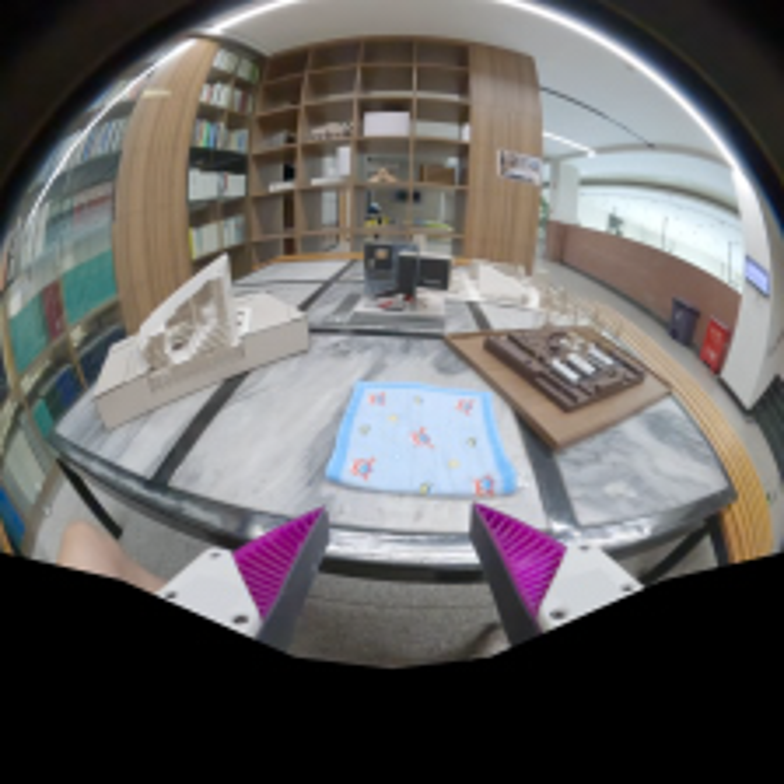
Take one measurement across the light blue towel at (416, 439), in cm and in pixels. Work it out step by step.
Real size: about 25.3 cm
Edge pixels: (337, 439), (498, 439)
Size in pixels = 498 - 337 = 161 px
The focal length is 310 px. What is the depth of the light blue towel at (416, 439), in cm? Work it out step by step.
Depth = focal length * real size / size in pixels = 310 * 25.3 / 161 = 48.7 cm
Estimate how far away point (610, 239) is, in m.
4.328
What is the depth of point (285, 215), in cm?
327.3
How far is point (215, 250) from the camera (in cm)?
212.0
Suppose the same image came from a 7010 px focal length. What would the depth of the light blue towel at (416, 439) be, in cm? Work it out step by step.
Depth = focal length * real size / size in pixels = 7010 * 25.3 / 161 = 1101.6 cm
